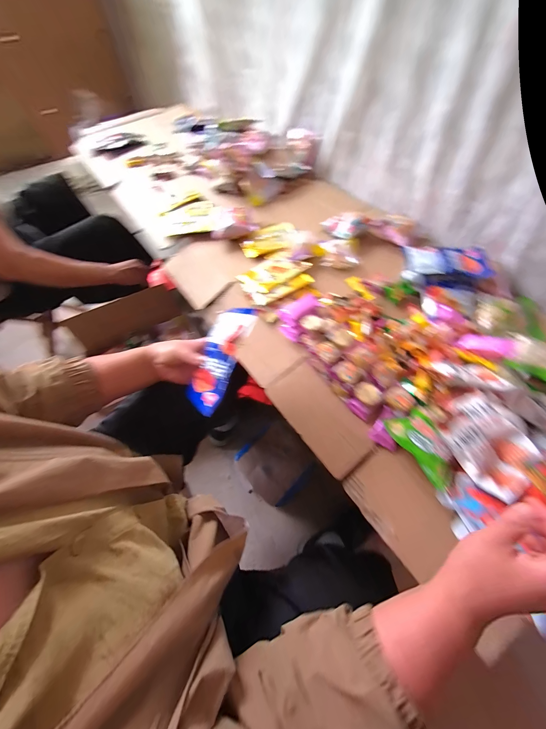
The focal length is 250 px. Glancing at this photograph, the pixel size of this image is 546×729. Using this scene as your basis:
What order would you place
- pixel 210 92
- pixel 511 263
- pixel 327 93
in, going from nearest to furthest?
pixel 511 263
pixel 327 93
pixel 210 92

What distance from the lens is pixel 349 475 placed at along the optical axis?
0.45 m

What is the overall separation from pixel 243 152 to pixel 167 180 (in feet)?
1.05

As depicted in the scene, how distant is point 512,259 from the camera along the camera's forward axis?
585 millimetres

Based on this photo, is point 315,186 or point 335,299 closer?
point 335,299

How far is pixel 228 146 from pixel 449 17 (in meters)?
0.57

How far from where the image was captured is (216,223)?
73.7 cm

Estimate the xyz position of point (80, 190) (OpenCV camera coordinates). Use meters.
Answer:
(-1.321, -1.195, 1.716)

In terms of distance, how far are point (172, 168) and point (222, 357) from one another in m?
0.99

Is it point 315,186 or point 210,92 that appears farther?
point 210,92

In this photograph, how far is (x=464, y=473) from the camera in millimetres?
415

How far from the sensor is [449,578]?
26.4cm

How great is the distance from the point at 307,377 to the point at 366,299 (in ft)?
0.76

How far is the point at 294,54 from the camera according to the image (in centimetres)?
74.9

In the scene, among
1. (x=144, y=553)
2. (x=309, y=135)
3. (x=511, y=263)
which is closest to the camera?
(x=144, y=553)

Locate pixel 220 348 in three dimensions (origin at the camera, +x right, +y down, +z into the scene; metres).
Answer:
(-0.083, -0.026, 0.394)

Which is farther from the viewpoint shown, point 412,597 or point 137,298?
point 137,298

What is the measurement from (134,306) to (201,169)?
62.5 cm

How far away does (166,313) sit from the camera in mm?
1201

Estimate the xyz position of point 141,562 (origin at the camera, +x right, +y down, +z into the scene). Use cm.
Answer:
(-13.5, 20.4, 25.8)

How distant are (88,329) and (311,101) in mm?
1181

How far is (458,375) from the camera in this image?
45.1 cm

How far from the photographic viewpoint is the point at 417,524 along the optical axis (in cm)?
40.1
